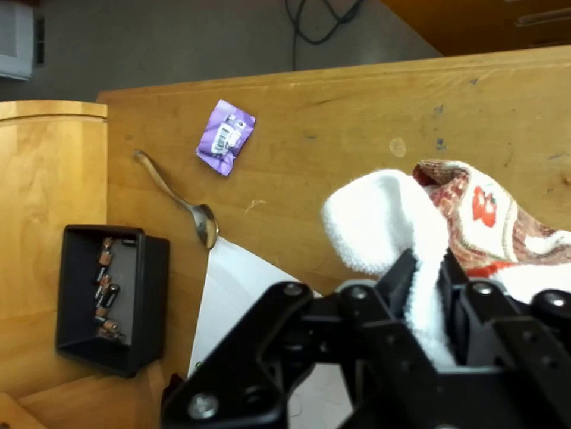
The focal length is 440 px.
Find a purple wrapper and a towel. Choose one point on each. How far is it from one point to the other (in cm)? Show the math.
Purple wrapper: pixel (226, 137), depth ≈ 44.9 cm
Towel: pixel (372, 220), depth ≈ 16.8 cm
Offset in the image plane ≈ 15.7 cm
Depth offset = 44.9 - 16.8 = 28.1 cm
Total distance = √(offset in the image plane² + depth offset²) = √(15.7² + 28.1²) = 32.2 cm
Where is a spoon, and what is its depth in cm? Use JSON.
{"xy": [202, 223], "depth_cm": 48.9}
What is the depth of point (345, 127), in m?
0.382
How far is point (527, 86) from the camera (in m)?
0.292
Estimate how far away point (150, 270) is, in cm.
51.7
